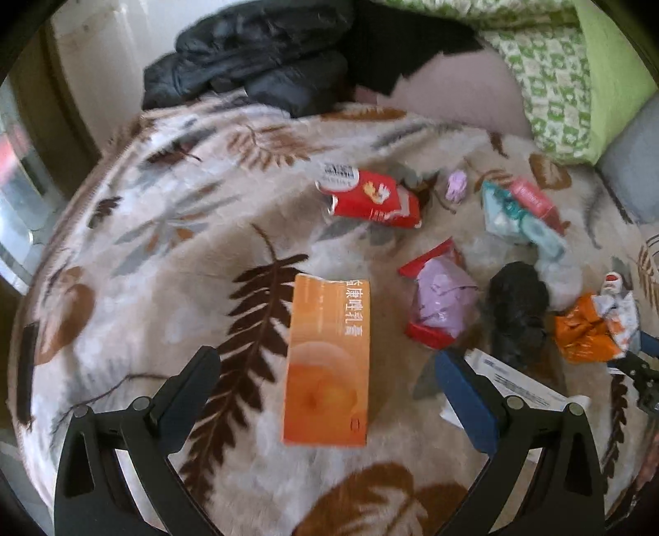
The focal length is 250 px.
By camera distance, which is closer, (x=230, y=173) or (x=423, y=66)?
(x=230, y=173)

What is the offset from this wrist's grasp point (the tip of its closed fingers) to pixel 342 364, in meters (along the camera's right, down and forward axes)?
(0.008, 0.014, 0.001)

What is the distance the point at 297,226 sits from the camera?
21.4cm

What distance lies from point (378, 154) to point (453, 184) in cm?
9.4

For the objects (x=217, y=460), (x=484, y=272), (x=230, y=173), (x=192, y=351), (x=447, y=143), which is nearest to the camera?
(x=217, y=460)

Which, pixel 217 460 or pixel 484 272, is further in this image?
pixel 484 272

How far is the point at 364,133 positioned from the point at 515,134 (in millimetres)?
360

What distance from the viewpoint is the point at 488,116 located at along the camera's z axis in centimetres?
36.2

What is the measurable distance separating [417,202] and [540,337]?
0.499 ft

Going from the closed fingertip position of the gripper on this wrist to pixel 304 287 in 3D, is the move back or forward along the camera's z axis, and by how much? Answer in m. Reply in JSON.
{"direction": "forward", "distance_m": 0.023}

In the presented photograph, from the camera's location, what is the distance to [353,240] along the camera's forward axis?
0.196 m

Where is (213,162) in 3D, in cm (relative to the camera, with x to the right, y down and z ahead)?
(-16.1, -15.8, 30.5)

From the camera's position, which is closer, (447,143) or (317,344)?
(317,344)

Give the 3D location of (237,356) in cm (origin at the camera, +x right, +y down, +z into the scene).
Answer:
(-6.2, 5.6, 15.9)

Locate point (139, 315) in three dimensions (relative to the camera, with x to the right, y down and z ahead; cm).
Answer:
(-14.2, 3.1, 14.9)

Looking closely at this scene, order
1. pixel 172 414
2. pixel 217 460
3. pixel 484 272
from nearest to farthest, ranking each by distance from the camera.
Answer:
pixel 172 414 < pixel 217 460 < pixel 484 272

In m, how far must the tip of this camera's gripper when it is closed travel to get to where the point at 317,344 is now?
0.010

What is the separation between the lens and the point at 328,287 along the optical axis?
0.152 meters

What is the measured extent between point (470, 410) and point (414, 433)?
0.079 m

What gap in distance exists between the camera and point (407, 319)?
17.3cm

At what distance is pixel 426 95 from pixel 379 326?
0.447 m

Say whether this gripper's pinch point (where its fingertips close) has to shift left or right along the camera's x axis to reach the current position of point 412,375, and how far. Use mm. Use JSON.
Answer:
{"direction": "right", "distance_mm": 55}

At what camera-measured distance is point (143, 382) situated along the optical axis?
13.5 centimetres

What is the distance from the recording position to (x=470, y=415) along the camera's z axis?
7.0 centimetres

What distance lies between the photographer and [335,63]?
0.306 meters

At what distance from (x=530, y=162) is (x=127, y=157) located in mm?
748

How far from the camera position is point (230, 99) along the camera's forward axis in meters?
0.365
